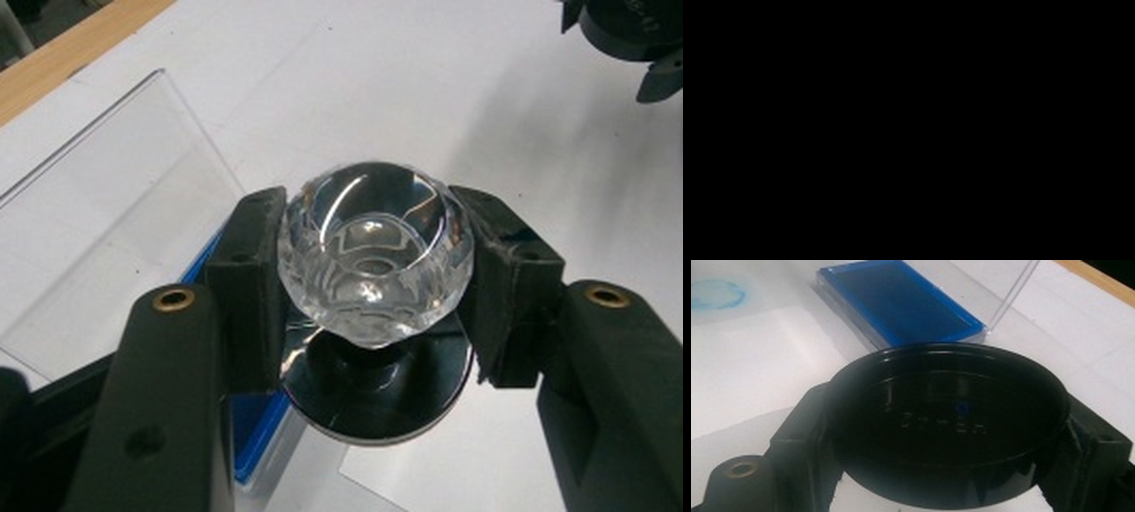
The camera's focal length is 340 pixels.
I'd like the distance from the camera to the black round cap at (951, 429).
A) 108 millimeters
B) 151 millimeters
A

depth from camera for the spot at pixel (793, 331)
A) 159 millimeters
B) 450 millimeters
C) 757 millimeters
D) 268 millimeters
D

depth of the spot at pixel (878, 278) relative to the spot at pixel (800, 378), how much more
A) 83 millimeters
B) 40 millimeters
C) 169 millimeters
D) 345 millimeters
A

Who's closer to the camera, the spot at pixel (910, 440) or the spot at pixel (1101, 407)?
A) the spot at pixel (1101, 407)
B) the spot at pixel (910, 440)
B

Camera-to-spot at pixel (835, 271) range?
A) 183 millimeters
B) 312 millimeters
B

